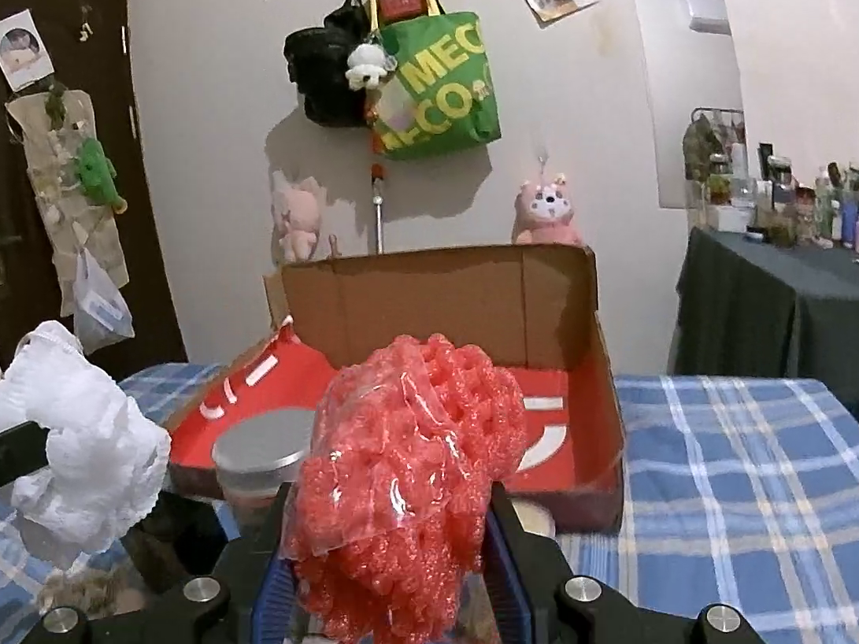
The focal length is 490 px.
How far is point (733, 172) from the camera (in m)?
1.028
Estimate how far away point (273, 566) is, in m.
0.085
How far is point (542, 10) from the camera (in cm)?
101.8
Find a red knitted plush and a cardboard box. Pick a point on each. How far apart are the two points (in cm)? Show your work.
Red knitted plush: at (416, 432), depth: about 9.8 cm
Cardboard box: at (525, 304), depth: about 49.2 cm
Offset across the image: about 16.1 cm
Depth offset = 49.2 - 9.8 = 39.4 cm
Distance = sqrt(offset across the image^2 + depth offset^2) = sqrt(16.1^2 + 39.4^2) = 42.6 cm
